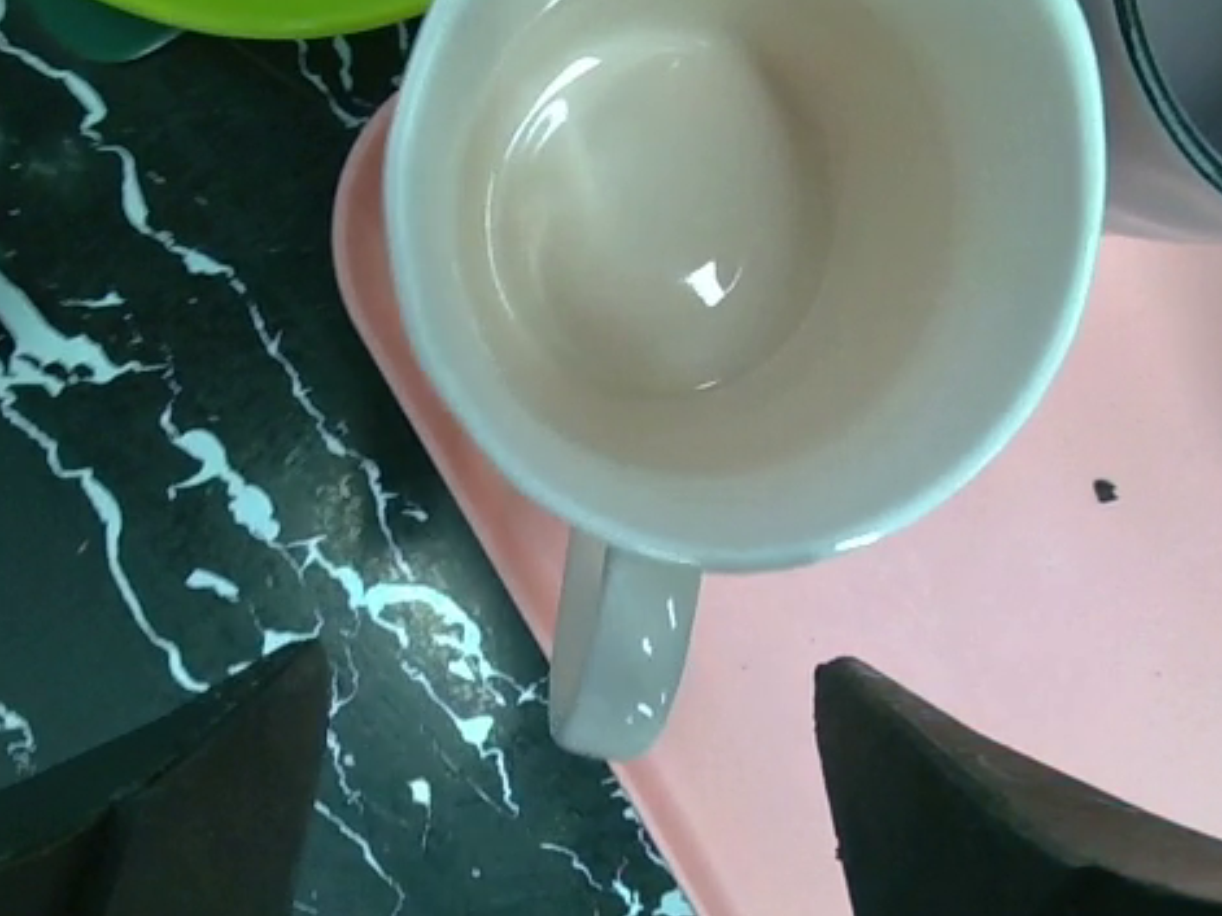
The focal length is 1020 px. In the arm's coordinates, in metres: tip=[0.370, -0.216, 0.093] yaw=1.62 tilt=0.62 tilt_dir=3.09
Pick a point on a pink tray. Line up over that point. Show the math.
Pink tray: at (1194, 642)
Spot straight below the gripper: (577, 677)
Gap right in the image ≈ 0.152 m
Gap up in the image ≈ -0.023 m (measured parallel to the ground, though from here the point appears above the landing spot)
Image right, in the arm's axes = (cos(yaw), sin(yaw)) = (cos(1.62), sin(1.62)) = (-0.049, 0.999)
Image up, in the arm's axes = (-sin(yaw), cos(yaw)) = (-0.999, -0.049)
Move = gap right × image right + gap up × image up = 0.152 × (-0.049, 0.999) + (-0.023) × (-0.999, -0.049) = (0.016, 0.153) m
New position = tip + move = (0.370, -0.216) + (0.016, 0.153) = (0.386, -0.063) m
Length of the move = √(0.016² + 0.153²) = 0.154 m
Lined up before moving (within 0.02 m)? 0.154 ≥ 0.02, so no
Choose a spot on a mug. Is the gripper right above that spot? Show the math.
Mug: at (953, 198)
Spot straight below the gripper: (577, 677)
Gap right in the image ≈ 0.048 m
Gap up in the image ≈ 0.068 m
Image right, in the arm's axes = (cos(yaw), sin(yaw)) = (cos(1.62), sin(1.62)) = (-0.049, 0.999)
Image up, in the arm's axes = (-sin(yaw), cos(yaw)) = (-0.999, -0.049)
Move = gap right × image right + gap up × image up = 0.048 × (-0.049, 0.999) + 0.068 × (-0.999, -0.049) = (-0.070, 0.045) m
New position = tip + move = (0.370, -0.216) + (-0.070, 0.045) = (0.300, -0.171) m
Length of the move = √((-0.070)² + 0.045²) = 0.083 m
Lined up (within 0.02 m)? 0.083 ≥ 0.02, so no
